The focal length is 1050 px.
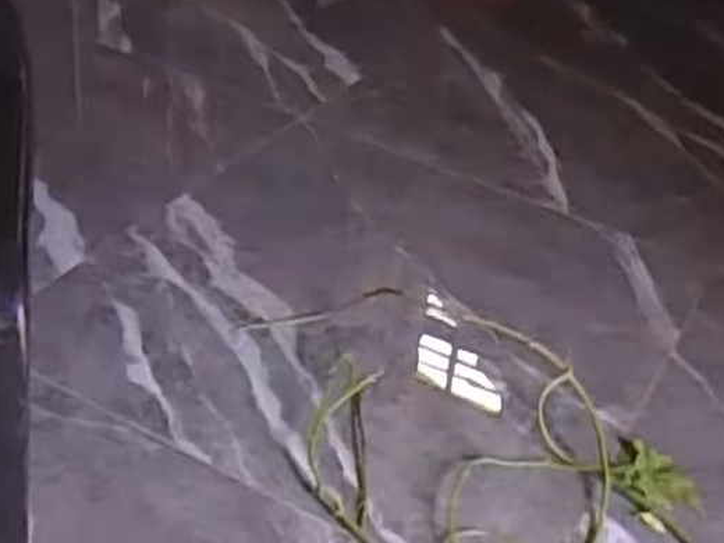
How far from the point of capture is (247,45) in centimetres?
152.4

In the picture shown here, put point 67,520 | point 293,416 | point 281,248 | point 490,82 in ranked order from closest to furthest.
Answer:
point 67,520 → point 293,416 → point 281,248 → point 490,82

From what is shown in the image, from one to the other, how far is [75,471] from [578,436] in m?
0.542

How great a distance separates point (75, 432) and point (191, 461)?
0.125m

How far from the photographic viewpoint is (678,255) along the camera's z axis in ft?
4.368

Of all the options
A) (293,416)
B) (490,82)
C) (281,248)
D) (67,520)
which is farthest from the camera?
(490,82)

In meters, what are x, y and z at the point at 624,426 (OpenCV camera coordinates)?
(0.295, 0.174, 1.175)

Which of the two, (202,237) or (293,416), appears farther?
(202,237)

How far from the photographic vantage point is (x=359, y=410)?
1.148m

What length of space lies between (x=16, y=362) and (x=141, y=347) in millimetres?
696

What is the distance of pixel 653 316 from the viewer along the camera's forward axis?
1280 mm

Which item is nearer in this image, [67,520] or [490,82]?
[67,520]

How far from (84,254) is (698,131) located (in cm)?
86.1

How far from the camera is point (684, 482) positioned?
1131 mm

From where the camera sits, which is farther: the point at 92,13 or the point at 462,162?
the point at 92,13

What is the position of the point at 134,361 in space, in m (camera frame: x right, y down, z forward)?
(-0.251, 0.099, 1.185)

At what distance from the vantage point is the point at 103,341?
47.42 inches

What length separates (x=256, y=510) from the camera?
1070mm

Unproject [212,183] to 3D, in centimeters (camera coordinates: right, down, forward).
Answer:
(-19.1, -11.3, 135.8)

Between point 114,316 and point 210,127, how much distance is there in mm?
353

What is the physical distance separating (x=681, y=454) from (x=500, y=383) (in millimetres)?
216

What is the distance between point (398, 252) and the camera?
1313 millimetres

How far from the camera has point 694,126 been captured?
1.484 meters
